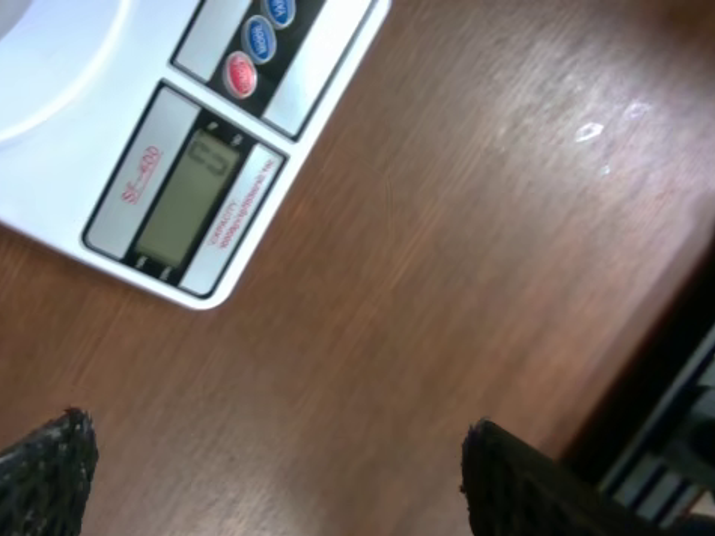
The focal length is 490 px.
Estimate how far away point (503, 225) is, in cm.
23.5
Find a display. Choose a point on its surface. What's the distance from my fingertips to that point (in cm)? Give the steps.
Where the fingertips would meet: pixel (283, 445), depth: about 9.5 cm
Display: pixel (202, 173), depth: about 18.8 cm
Ahead = object depth - fingertip depth = 18.8 - 9.5 = 9.3 cm
Right of the fingertips: about -3.2 cm
Down from the fingertips: about -7.1 cm
Total distance = sqrt(ahead^2 + right^2 + down^2) = sqrt(9.3^2 + (-3.2)^2 + (-7.1)^2) = 12.1 cm
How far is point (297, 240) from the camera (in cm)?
21.9
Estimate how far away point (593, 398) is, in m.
0.268
